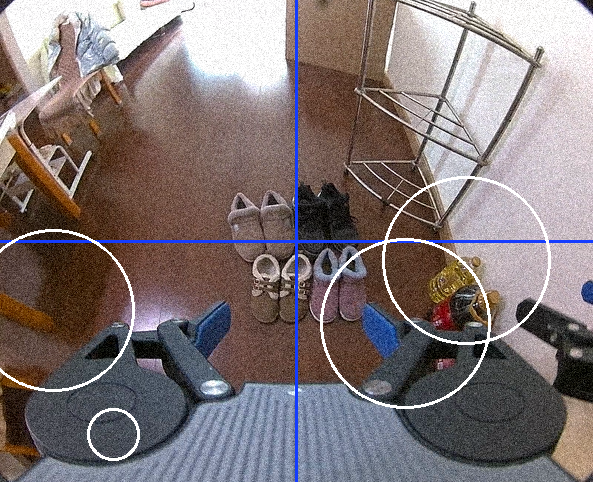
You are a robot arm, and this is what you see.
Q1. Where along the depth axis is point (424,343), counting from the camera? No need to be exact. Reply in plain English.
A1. Approximately 82 mm.

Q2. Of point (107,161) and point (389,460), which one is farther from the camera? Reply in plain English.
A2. Looks like point (107,161).

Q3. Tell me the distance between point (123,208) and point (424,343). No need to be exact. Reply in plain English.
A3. Roughly 1313 mm in a straight line.

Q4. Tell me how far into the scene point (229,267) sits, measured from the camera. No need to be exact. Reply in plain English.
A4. Maybe 949 mm.

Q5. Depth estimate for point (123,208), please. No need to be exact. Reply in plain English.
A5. That's 1050 mm.

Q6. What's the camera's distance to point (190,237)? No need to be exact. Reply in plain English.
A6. Close to 994 mm.

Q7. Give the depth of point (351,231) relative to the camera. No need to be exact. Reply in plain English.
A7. Maybe 990 mm.

